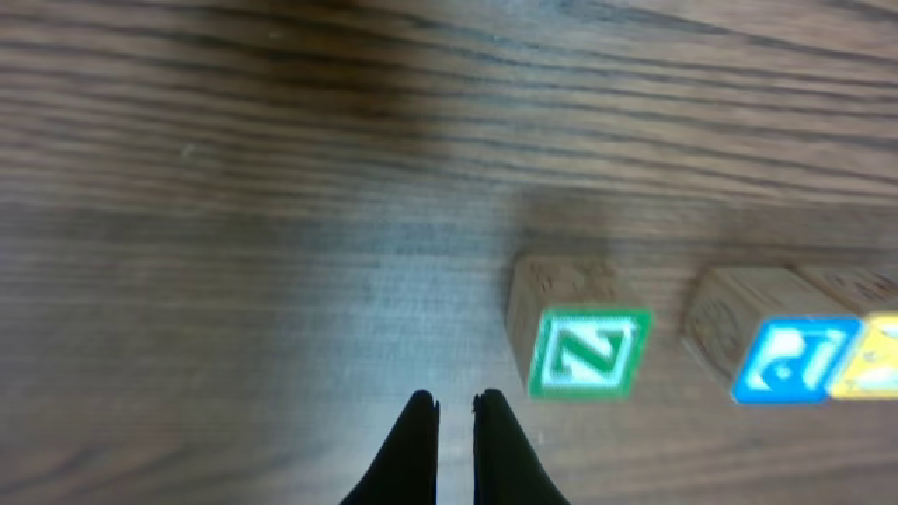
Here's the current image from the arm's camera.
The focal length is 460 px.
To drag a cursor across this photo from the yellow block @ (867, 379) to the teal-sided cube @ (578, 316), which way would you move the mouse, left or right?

left

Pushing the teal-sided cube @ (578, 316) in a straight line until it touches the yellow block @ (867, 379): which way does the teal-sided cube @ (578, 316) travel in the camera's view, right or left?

right

